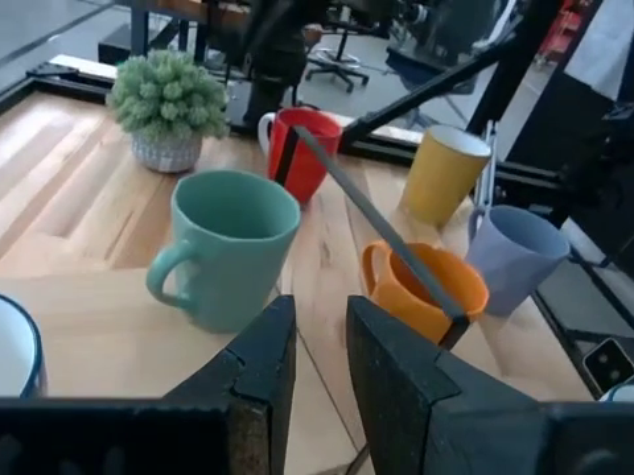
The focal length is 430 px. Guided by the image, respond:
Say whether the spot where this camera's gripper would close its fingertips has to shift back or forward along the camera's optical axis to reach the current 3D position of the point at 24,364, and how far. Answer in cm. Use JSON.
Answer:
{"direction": "forward", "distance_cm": 4.0}

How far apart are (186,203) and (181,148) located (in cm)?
26.6

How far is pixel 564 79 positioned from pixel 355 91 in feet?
4.797

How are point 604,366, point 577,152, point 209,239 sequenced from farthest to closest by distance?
point 577,152 → point 604,366 → point 209,239

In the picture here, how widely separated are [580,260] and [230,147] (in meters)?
2.392

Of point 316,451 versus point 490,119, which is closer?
point 316,451

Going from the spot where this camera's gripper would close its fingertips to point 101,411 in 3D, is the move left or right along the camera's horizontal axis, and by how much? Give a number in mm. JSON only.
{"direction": "left", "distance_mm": 20}

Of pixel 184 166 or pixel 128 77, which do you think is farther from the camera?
pixel 184 166

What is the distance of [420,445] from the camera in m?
0.063

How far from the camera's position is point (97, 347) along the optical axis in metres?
0.280

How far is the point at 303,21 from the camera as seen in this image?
425 mm

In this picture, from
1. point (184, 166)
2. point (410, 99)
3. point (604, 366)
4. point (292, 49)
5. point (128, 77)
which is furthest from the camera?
point (410, 99)

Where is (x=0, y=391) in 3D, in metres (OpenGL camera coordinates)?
(-0.111, -0.054, -0.140)

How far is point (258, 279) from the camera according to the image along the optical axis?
28.9 cm

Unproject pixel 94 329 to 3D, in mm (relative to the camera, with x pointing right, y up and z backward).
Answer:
(-158, -65, -291)

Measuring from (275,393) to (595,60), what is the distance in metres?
3.381

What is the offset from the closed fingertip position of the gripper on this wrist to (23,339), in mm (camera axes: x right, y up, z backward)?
(-116, -20, -46)

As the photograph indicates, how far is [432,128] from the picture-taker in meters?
0.598

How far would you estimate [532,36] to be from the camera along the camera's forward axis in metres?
0.657

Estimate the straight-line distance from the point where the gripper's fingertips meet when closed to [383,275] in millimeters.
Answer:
258

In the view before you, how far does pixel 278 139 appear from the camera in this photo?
0.541 meters

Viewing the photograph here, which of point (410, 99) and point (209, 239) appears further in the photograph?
point (410, 99)

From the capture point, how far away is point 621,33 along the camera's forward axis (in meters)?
2.590

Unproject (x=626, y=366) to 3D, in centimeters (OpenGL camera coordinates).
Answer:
(28.5, -11.9, -41.1)

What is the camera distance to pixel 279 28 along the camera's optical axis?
0.413 meters

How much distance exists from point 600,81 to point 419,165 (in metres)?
2.714

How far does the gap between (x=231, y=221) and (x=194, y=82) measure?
10.55 inches
